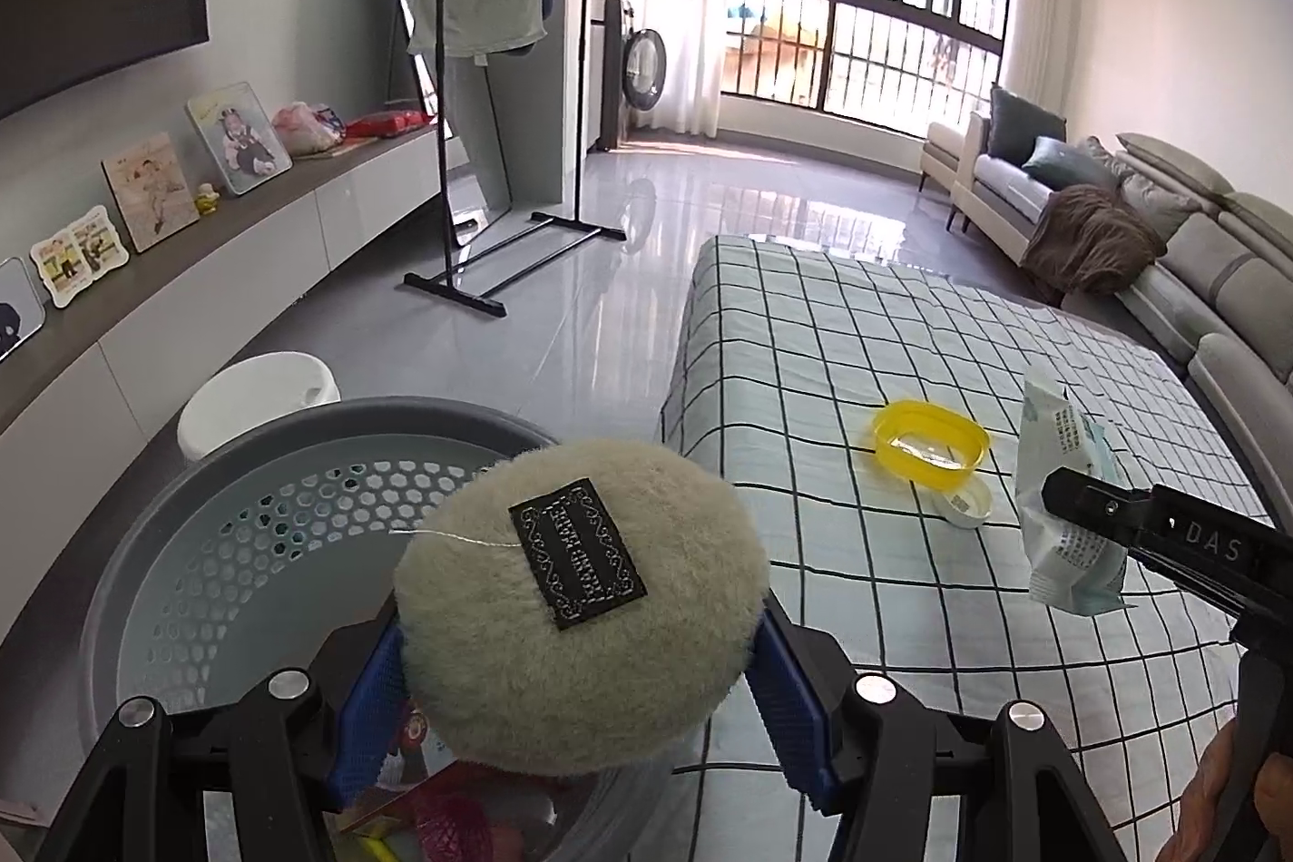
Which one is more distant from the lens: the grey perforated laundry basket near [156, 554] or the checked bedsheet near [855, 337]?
checked bedsheet

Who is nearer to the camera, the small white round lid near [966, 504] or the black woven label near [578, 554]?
black woven label

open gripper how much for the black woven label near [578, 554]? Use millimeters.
16

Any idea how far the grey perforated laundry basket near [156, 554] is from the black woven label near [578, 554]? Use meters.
0.246

